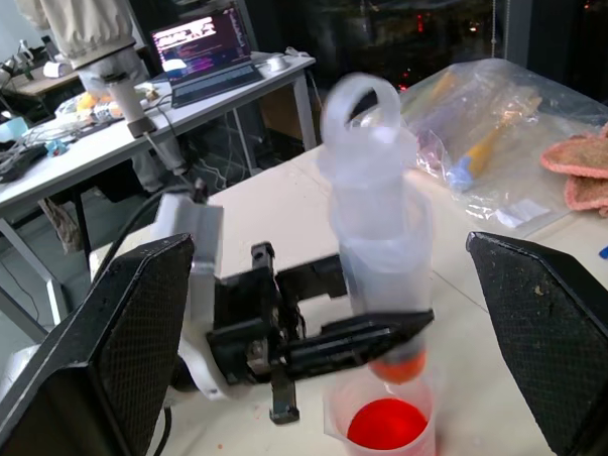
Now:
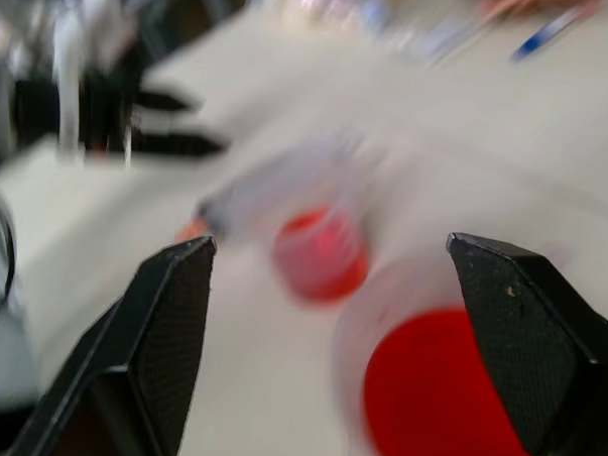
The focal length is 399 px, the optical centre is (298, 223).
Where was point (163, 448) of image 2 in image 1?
on the gripper
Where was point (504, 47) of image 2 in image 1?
[586, 245]
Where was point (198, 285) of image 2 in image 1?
on the gripper
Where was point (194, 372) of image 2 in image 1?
on the gripper
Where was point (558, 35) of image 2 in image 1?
out of view
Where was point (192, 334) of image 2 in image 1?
on the gripper
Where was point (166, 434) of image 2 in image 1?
on the gripper
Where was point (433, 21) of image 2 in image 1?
[514, 199]
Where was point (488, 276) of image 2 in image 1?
on the gripper
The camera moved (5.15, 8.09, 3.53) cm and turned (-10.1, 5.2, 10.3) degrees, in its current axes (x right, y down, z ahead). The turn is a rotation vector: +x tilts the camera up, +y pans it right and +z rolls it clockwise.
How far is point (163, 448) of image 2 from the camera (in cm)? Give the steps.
In image 1: it moves with the camera, so can't triangulate
Depth: about 6.6 cm
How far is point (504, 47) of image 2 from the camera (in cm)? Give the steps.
In image 1: (586, 245)
Lens distortion: small
With the camera's turn undone = (586, 245) rotated by (10.1, -5.2, -10.3) degrees = (532, 129)
Shift in y = 129 - 47 = 82 px
Pixels from centre = 129 - 223 = -94 px
Depth = (focal length * move down - pixels from centre * move ahead) / shift = (399 * 8.09 - (-94) * 3.53) / 82 = (3227.91 - (-331.82)) / 82 = 3559.73 / 82 = 43.4 cm
